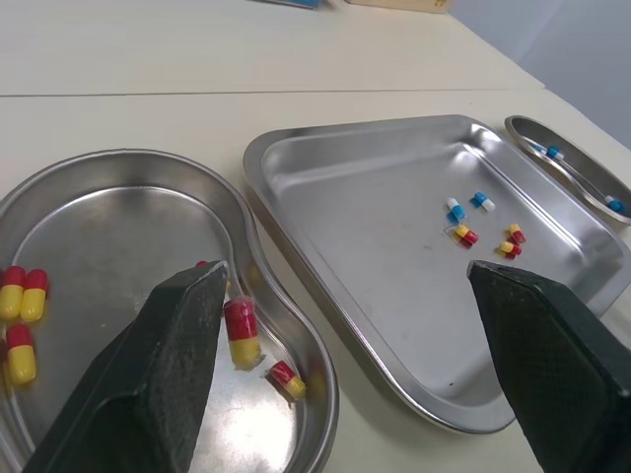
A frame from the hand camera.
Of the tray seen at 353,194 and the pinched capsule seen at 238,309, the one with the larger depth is the tray.
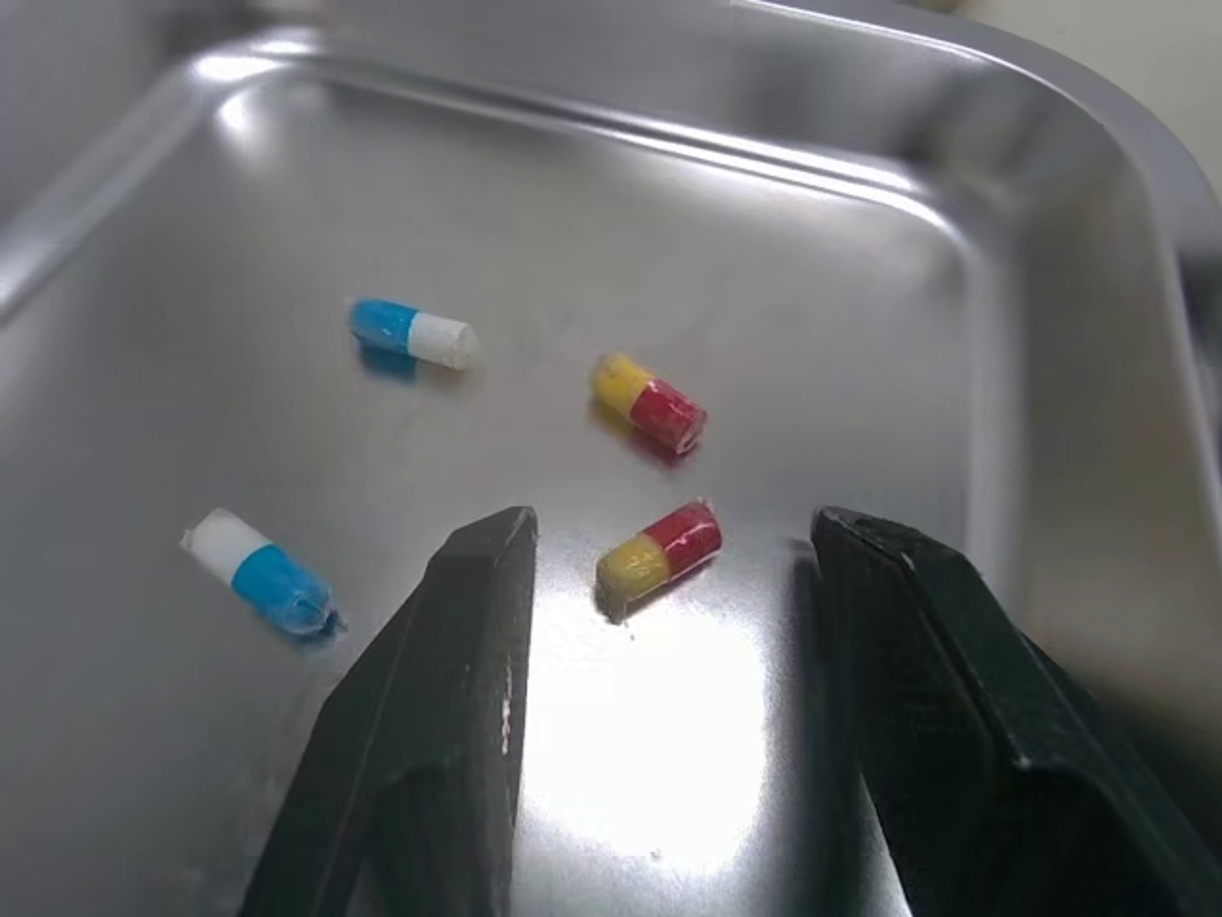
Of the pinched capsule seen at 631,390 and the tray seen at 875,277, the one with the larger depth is the tray.
